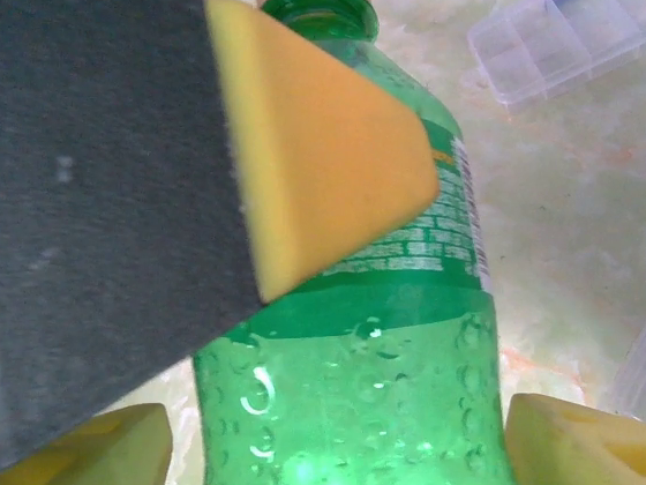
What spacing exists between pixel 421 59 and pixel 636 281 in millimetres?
205

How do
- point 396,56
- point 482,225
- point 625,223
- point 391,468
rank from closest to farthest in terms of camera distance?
1. point 391,468
2. point 625,223
3. point 482,225
4. point 396,56

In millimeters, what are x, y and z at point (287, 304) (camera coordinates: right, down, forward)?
(-6, 10, 73)

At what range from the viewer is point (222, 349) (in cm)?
7.7

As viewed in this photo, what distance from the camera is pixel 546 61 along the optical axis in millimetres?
262

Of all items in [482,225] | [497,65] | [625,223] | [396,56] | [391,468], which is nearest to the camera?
[391,468]

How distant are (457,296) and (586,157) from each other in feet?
0.687

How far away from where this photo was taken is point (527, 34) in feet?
0.903

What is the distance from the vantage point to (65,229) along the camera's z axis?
4.1 centimetres

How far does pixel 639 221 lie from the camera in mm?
217

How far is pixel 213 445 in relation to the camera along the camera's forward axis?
0.079m

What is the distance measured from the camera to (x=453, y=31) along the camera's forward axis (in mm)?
318

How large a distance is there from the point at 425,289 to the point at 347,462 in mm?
30

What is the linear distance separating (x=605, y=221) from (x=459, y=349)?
0.633 ft

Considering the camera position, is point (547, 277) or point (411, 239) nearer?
point (411, 239)

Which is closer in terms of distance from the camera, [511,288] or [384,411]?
[384,411]

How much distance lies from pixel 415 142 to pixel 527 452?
59mm

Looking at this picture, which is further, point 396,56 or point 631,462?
point 396,56

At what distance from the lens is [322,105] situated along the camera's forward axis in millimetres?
61

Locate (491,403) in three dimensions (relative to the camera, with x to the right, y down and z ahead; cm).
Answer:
(3.1, 3.0, 8.2)

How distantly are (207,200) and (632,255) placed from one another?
23.2 cm

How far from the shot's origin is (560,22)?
0.875 ft

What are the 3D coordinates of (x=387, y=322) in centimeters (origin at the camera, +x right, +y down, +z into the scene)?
(1.0, 1.3, 7.2)
